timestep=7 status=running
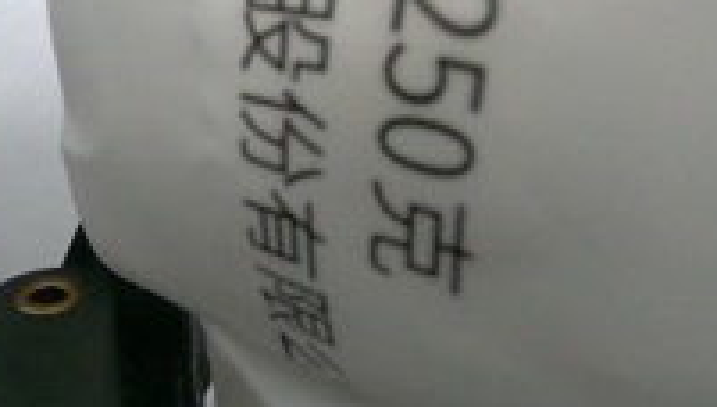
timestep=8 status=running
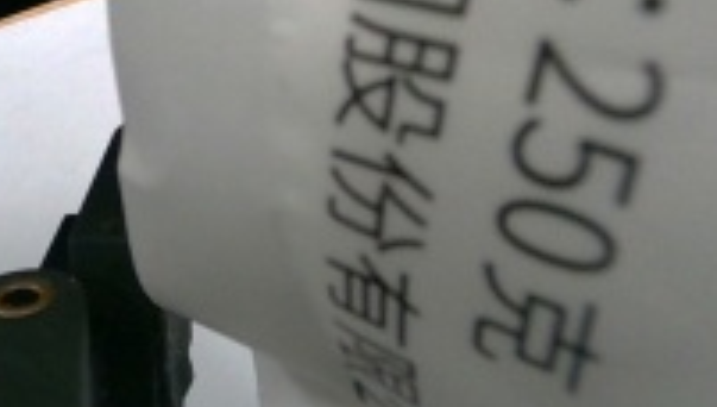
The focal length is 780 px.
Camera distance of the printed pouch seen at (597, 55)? Approx. 0.049 m.
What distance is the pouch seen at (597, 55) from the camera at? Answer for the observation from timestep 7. Approx. 0.049 m.
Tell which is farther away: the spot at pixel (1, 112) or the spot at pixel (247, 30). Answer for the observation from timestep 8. The spot at pixel (1, 112).
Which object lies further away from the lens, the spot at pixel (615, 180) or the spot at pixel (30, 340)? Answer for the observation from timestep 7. The spot at pixel (30, 340).
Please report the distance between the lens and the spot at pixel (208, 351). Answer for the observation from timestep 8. Approx. 0.214 m.
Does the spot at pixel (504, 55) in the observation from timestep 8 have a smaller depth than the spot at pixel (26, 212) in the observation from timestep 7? Yes.
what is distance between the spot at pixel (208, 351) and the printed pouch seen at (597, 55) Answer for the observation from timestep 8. Approx. 0.181 m.
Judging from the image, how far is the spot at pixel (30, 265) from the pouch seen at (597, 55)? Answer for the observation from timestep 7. Approx. 0.192 m.
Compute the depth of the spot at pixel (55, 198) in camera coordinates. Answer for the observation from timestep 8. Approx. 0.268 m.
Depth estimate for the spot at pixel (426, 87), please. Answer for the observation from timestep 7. Approx. 0.054 m.
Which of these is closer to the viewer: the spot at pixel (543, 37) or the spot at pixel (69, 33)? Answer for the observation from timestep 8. The spot at pixel (543, 37).
